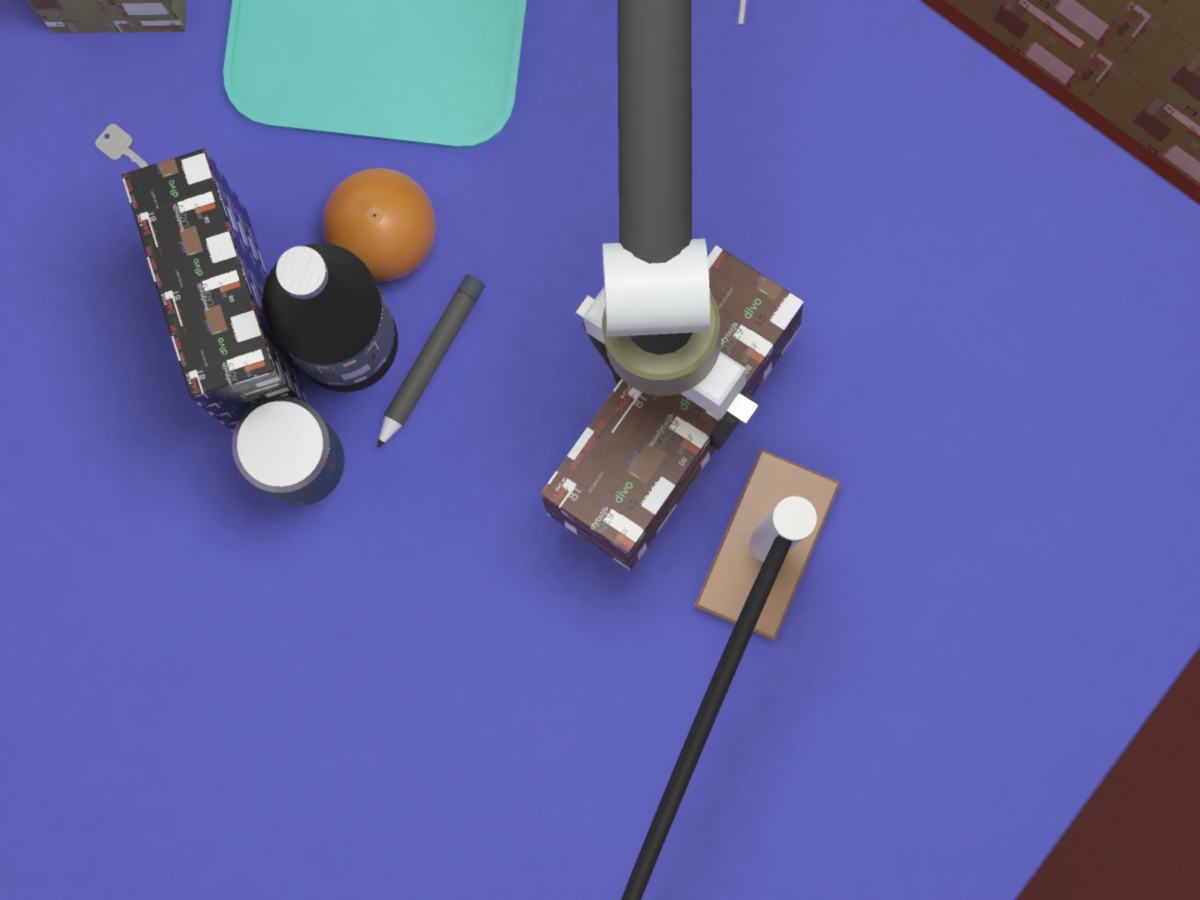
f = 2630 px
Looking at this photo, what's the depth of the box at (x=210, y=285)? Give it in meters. approx. 1.70 m
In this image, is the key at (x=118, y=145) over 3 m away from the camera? nope
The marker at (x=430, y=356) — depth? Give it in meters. approx. 1.89 m
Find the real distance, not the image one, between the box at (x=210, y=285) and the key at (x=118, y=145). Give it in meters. approx. 0.27 m
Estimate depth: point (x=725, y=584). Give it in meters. approx. 1.88 m
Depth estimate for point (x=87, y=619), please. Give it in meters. approx. 1.89 m
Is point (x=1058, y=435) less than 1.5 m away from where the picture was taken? nope
